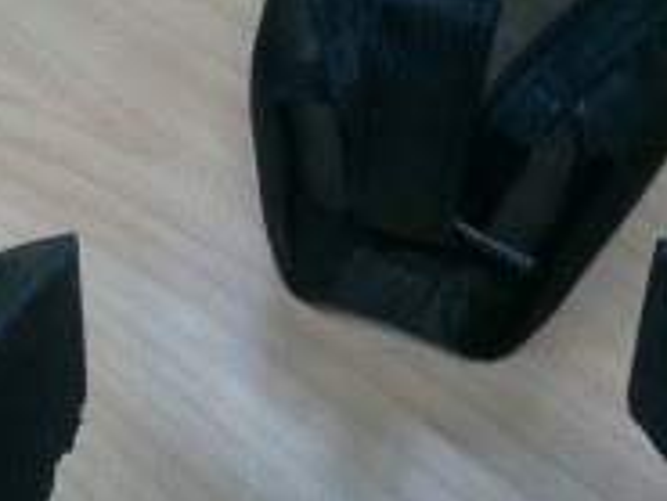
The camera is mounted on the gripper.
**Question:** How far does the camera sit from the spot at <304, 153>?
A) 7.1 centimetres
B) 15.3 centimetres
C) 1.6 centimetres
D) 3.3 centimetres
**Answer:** B)

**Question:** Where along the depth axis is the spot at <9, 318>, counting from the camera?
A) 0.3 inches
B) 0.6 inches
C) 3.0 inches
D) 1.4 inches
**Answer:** C)

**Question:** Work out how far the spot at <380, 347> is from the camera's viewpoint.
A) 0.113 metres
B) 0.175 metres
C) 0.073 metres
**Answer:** B)

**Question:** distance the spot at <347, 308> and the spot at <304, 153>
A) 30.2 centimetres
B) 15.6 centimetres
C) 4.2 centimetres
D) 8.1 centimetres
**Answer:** C)

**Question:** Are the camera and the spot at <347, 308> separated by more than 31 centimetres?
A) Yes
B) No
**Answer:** B)

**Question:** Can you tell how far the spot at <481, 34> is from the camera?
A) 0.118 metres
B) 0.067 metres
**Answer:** A)

